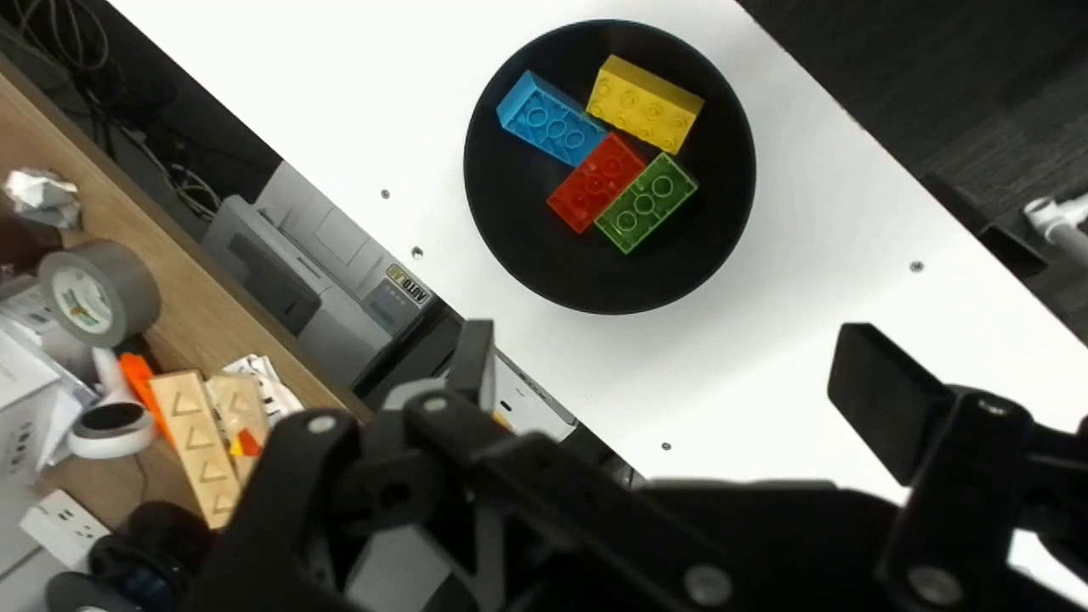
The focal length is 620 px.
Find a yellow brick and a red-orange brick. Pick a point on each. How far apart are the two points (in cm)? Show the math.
Yellow brick: pixel (641, 106), depth ≈ 35.9 cm
Red-orange brick: pixel (598, 179), depth ≈ 40.5 cm
Gap in the image plane ≈ 3.8 cm
Depth gap = 40.5 - 35.9 = 4.6 cm
Total distance = √(gap in the image plane² + depth gap²) = √(3.8² + 4.6²) = 6.0 cm
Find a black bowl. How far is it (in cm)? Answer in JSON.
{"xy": [526, 254], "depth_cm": 41.2}
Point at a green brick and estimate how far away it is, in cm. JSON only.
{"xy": [648, 202], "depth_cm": 39.2}
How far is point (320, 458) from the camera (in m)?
0.097
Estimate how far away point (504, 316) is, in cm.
49.8
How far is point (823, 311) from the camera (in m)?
0.424
